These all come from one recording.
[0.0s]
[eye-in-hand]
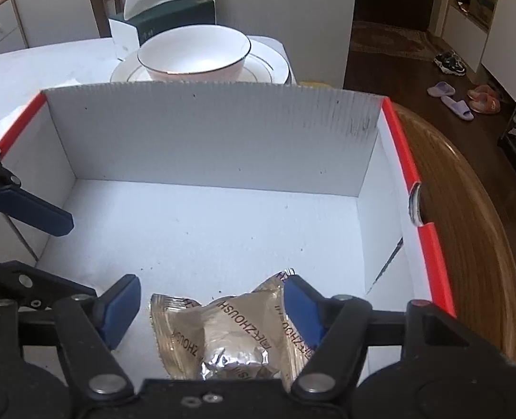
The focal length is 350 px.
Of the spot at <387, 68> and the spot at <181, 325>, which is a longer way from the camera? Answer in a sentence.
Of the spot at <387, 68> and the spot at <181, 325>, the camera is farther from the spot at <387, 68>.
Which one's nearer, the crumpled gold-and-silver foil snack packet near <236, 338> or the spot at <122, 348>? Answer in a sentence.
The nearer to the camera, of the crumpled gold-and-silver foil snack packet near <236, 338> and the spot at <122, 348>, is the crumpled gold-and-silver foil snack packet near <236, 338>.
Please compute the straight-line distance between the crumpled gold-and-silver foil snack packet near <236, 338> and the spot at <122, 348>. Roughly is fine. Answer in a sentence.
Measured point to point, the crumpled gold-and-silver foil snack packet near <236, 338> and the spot at <122, 348> are 3 inches apart.
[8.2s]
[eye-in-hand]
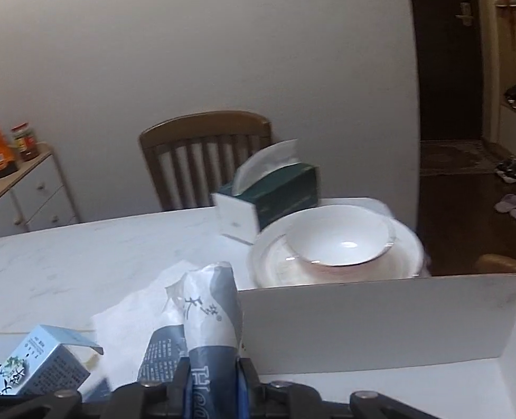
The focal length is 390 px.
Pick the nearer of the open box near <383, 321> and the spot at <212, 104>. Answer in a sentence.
Between the spot at <212, 104> and the open box near <383, 321>, the nearer to the camera turns out to be the open box near <383, 321>.
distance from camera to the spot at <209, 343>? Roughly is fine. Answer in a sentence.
The estimated depth of the spot at <209, 343> from the camera is 5 inches.
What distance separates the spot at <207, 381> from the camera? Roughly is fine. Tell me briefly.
The spot at <207, 381> is at a depth of 4 inches.
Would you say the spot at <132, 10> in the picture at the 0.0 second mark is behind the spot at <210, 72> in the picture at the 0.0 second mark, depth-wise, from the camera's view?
Yes.
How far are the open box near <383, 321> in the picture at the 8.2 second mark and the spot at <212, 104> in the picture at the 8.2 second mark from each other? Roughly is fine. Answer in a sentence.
The Euclidean distance from the open box near <383, 321> in the picture at the 8.2 second mark to the spot at <212, 104> in the picture at the 8.2 second mark measures 42 inches.
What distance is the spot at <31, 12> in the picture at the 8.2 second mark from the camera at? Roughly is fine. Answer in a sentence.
The camera sees the spot at <31, 12> in the picture at the 8.2 second mark at a depth of 43 inches.
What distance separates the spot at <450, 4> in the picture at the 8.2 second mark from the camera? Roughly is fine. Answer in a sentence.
The photo places the spot at <450, 4> in the picture at the 8.2 second mark at a depth of 93 inches.
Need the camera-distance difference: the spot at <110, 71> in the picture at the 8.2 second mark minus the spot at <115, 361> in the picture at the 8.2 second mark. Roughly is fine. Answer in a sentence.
The spot at <110, 71> in the picture at the 8.2 second mark sits deeper in the scene than the spot at <115, 361> in the picture at the 8.2 second mark, by 32 inches.
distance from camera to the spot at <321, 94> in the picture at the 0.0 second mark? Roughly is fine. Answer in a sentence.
The distance from the camera to the spot at <321, 94> in the picture at the 0.0 second mark is 10 inches.
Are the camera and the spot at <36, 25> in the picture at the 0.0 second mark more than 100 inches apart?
No.
